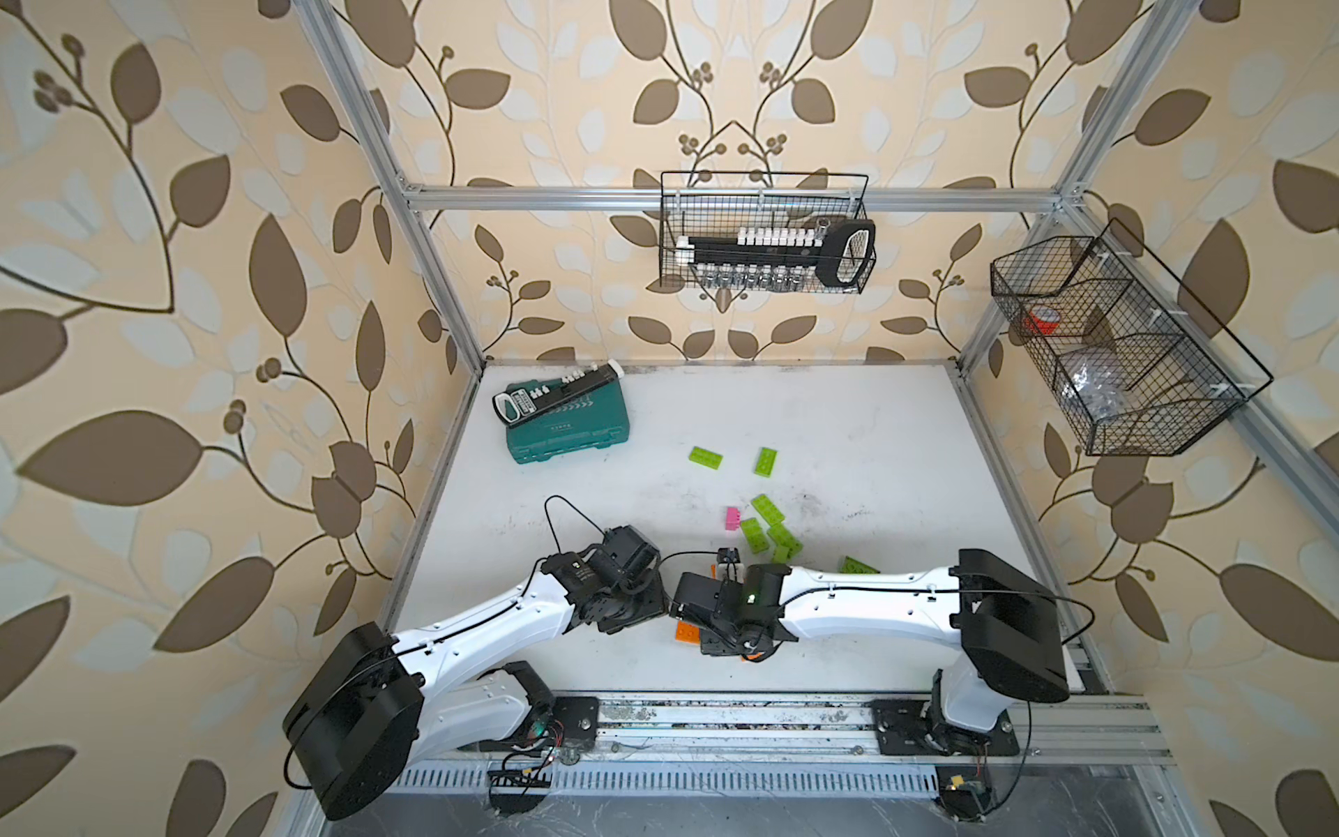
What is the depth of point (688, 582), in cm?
63.0
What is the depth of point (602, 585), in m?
0.611
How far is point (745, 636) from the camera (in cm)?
56.2
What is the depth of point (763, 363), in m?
1.252
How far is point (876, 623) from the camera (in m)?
0.490
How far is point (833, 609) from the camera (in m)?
0.522
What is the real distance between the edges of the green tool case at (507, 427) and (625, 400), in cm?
24.8
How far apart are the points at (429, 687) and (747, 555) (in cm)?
59.2
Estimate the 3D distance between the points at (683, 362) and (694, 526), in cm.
45.5
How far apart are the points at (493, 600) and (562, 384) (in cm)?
61.2
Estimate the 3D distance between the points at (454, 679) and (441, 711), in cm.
7.9
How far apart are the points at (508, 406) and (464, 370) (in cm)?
25.4
